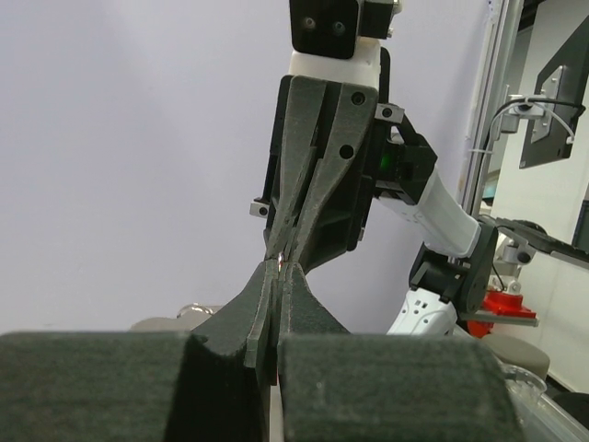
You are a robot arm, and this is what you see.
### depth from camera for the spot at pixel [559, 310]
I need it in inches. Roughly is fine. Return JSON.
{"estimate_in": 94}

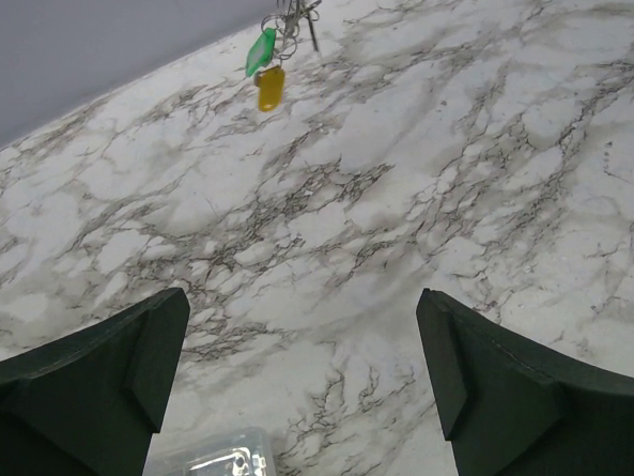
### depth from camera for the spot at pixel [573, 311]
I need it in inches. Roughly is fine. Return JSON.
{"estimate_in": 13}

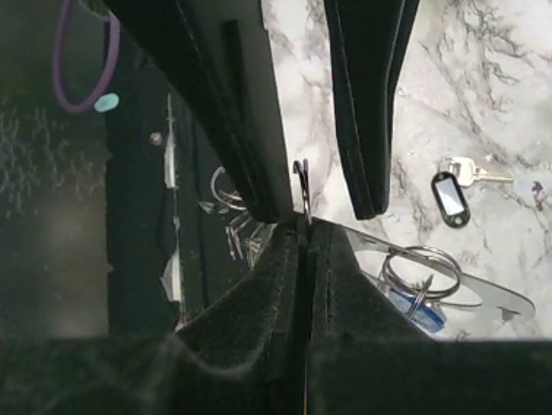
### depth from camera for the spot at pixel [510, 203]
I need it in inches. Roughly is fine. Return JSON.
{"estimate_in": 18}

